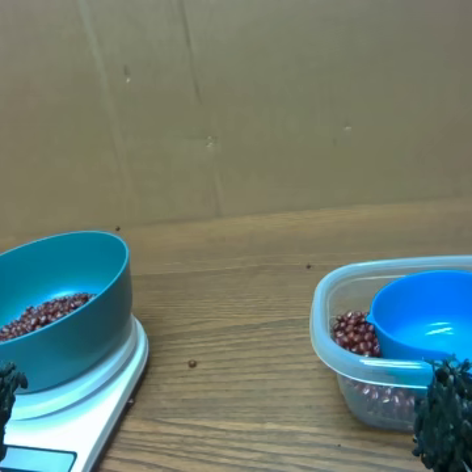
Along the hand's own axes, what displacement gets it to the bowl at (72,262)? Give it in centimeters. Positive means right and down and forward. -15.1, 13.1, 30.2
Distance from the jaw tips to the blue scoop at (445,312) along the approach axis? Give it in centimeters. 18.4
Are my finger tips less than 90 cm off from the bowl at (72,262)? Yes.
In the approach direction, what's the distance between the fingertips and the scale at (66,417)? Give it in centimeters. 15.5
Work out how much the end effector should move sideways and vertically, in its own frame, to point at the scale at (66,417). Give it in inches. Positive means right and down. -4.6, 7.1
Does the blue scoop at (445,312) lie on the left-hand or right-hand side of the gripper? right
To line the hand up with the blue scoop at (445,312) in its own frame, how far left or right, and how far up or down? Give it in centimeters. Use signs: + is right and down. 16.0, 10.7
